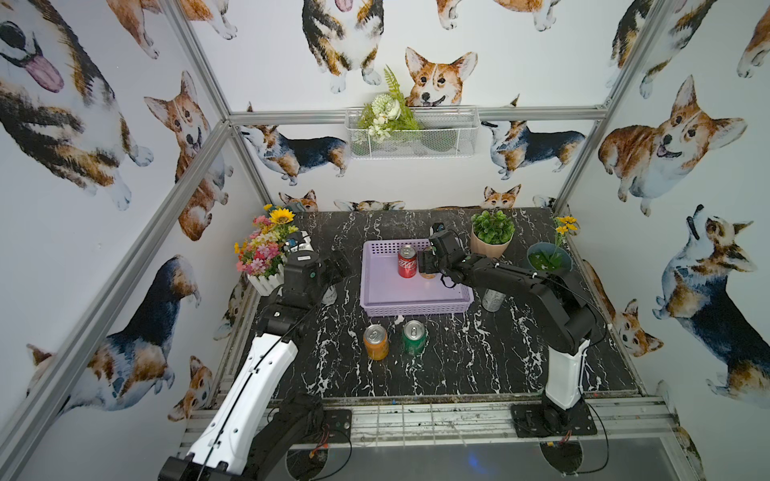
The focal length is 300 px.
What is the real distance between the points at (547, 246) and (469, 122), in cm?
47.2
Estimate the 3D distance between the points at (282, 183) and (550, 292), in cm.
100.9
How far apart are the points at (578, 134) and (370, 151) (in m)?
0.716
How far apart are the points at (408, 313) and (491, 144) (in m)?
0.651
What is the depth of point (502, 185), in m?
1.198
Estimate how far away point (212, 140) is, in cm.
85.8
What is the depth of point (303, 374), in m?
0.837
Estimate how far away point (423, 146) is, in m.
0.981
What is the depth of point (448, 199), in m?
1.252
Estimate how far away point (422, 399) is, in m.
0.811
